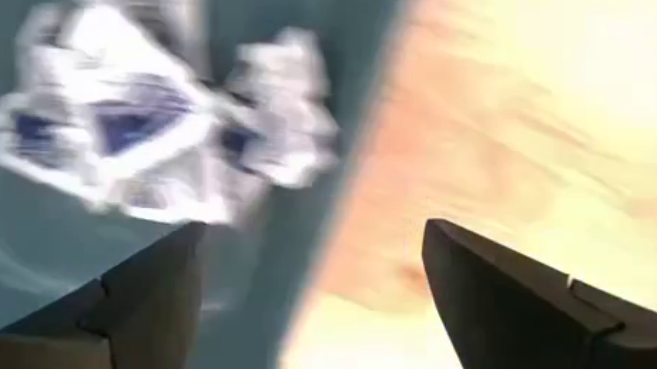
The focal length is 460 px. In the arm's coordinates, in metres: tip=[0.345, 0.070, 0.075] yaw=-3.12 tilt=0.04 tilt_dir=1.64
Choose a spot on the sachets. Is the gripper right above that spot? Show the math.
Sachets: at (153, 114)
Going straight down, the gripper lands at: (299, 150)
Offset right in the image ~ -0.050 m
Offset up in the image ~ 0.013 m
Image right, in the arm's axes = (cos(yaw), sin(yaw)) = (cos(-3.12), sin(-3.12)) = (-1.000, -0.022)
Image up, in the arm's axes = (-sin(yaw), cos(yaw)) = (0.022, -1.000)
Move = offset right * image right + offset up * image up = -0.050 * (-1.000, -0.022) + 0.013 * (0.022, -1.000) = (0.050, -0.012) m
Goal = tip + move = (0.345, 0.070) + (0.050, -0.012) = (0.395, 0.058) m
Distance to move = sqrt(0.050**2 + (-0.012)**2) = 0.051 m
Lined up (within 0.02 m)? 0.051 >= 0.02, so no
